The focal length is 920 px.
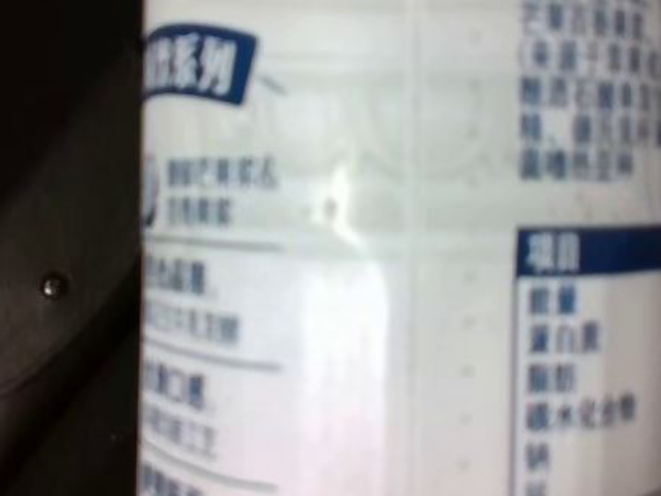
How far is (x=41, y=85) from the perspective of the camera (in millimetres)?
387

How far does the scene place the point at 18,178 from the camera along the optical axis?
34.4 cm

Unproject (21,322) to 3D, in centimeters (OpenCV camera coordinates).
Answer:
(-11.2, 2.7, 34.1)

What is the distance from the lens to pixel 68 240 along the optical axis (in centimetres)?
33.8

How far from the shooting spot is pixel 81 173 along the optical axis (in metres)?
0.337

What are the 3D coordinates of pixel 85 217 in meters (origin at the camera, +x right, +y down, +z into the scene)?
(-0.088, -0.011, 0.336)

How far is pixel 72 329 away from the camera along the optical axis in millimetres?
341

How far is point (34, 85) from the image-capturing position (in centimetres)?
38.9

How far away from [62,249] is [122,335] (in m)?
0.041

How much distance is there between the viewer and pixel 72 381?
35.3 centimetres

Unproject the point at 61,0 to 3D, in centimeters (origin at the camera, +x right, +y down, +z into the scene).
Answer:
(-11.6, -10.6, 39.7)

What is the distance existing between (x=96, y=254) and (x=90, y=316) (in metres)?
0.023

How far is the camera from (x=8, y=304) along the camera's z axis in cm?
34.1

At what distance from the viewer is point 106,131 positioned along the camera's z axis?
0.333 metres

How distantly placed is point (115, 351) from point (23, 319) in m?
0.036
